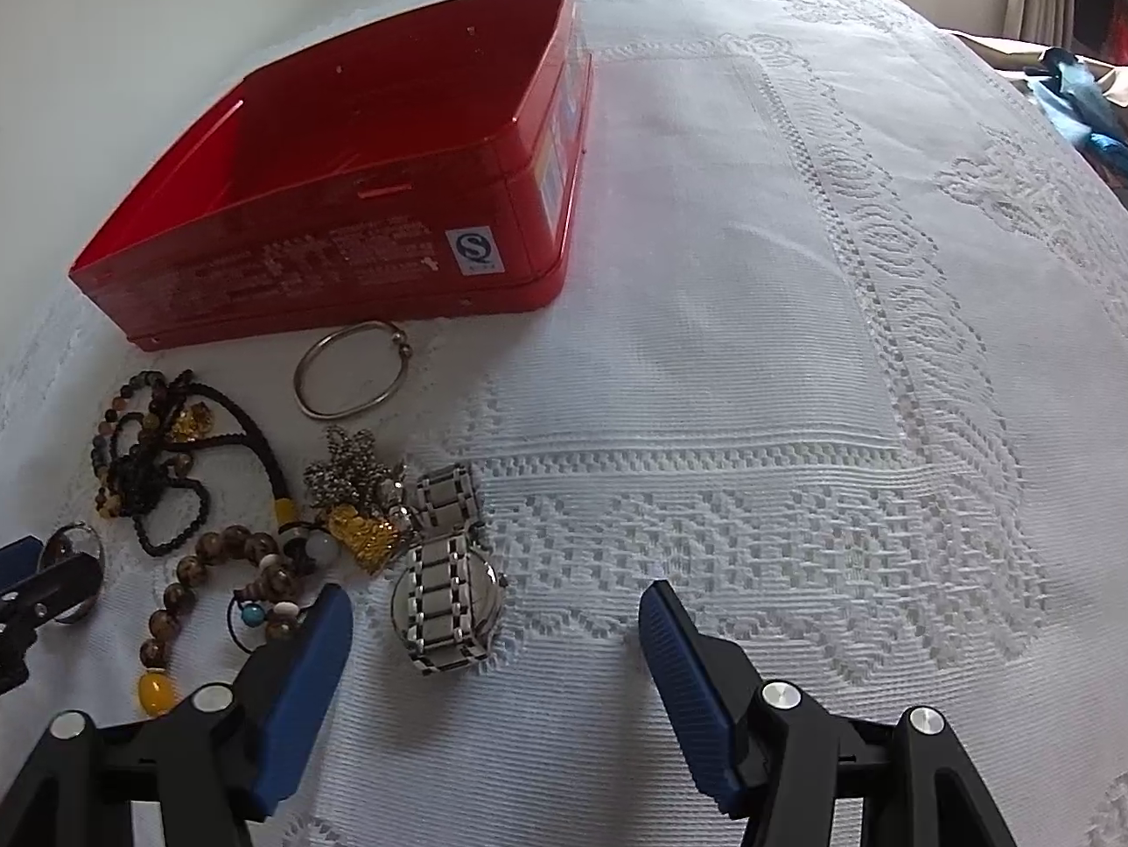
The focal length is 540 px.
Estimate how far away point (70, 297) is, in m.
0.375
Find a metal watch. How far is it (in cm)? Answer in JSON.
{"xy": [449, 595], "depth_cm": 12.6}
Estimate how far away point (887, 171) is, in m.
0.174
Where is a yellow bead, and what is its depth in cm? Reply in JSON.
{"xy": [157, 694], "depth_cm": 14.1}
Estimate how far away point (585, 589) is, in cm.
13.2
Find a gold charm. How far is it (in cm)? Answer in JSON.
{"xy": [371, 539], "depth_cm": 15.2}
